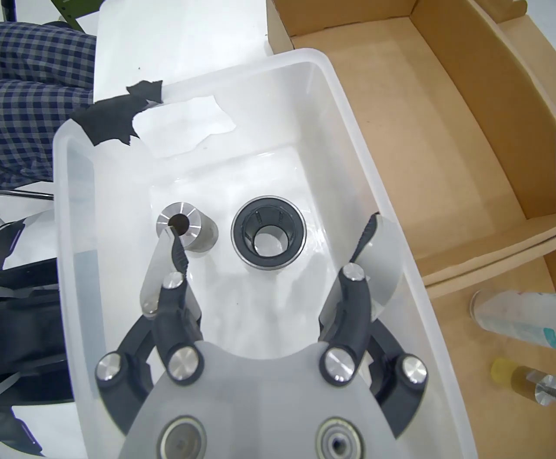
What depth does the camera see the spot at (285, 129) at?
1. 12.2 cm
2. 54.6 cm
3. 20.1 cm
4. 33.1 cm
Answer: 3.
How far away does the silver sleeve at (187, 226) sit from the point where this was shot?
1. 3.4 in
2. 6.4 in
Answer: 2.
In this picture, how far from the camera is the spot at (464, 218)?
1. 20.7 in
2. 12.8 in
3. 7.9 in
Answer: 3.
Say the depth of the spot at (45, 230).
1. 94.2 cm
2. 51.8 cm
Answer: 2.
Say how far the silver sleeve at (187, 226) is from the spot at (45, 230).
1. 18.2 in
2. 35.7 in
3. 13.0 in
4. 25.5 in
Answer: 4.
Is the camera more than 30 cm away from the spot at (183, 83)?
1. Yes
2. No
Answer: 2.
